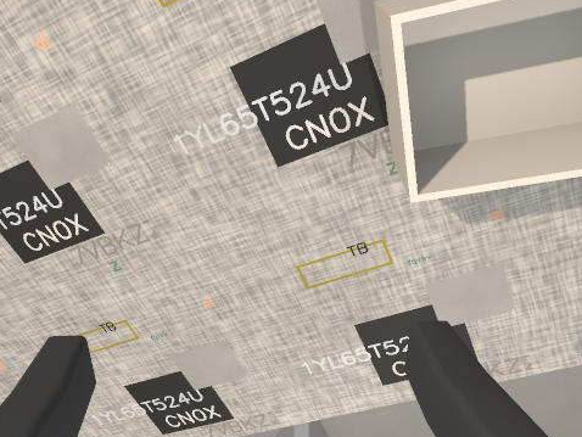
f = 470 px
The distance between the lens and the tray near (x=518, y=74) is 0.228 m.
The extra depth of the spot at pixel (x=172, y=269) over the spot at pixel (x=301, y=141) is 0.048 m.
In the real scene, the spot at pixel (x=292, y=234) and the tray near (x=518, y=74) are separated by 0.143 m, point to point.
